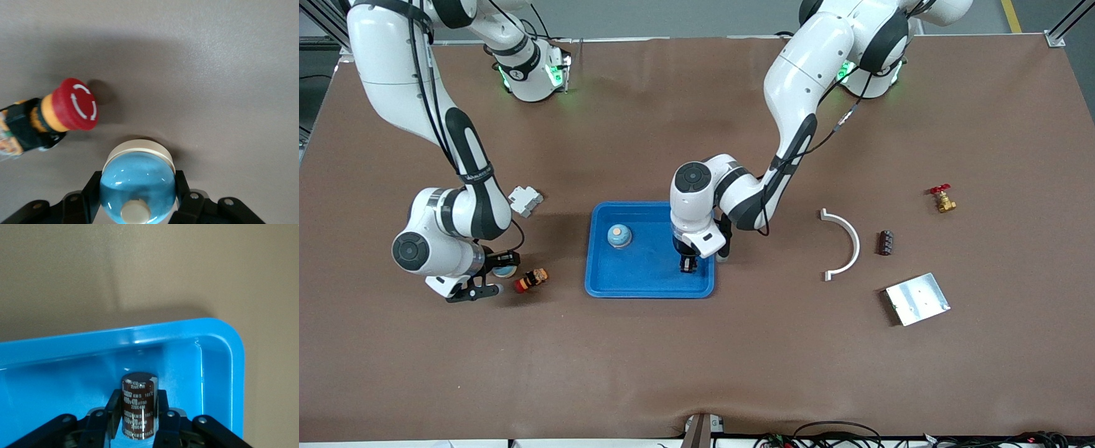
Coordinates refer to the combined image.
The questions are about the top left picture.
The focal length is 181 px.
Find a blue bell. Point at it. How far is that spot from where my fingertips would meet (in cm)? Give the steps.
Where the fingertips would meet: at (138, 178), depth ≈ 16.4 cm
Blue bell: at (137, 182), depth ≈ 11.8 cm
Ahead = object depth - fingertip depth = 11.8 - 16.4 = -4.6 cm
Right of the fingertips ≈ 0.2 cm
Down from the fingertips ≈ -1.4 cm
Distance = √(ahead² + right² + down²) = √((-4.6)² + 0.2² + (-1.4)²) = 4.8 cm
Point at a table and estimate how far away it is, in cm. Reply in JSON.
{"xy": [210, 70], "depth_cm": 13.5}
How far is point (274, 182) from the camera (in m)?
0.16
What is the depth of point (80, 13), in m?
0.13
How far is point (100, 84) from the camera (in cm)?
14.2
